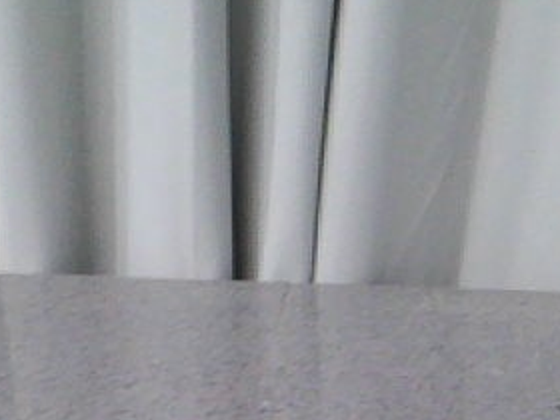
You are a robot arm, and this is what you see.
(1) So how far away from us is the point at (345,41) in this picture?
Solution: ~26 inches
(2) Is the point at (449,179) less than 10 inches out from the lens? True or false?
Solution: false
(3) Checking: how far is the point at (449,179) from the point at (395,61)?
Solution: ~4 inches
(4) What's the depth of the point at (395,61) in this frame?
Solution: ~26 inches
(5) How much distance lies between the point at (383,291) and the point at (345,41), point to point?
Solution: ~7 inches
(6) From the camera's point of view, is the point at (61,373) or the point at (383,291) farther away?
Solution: the point at (383,291)
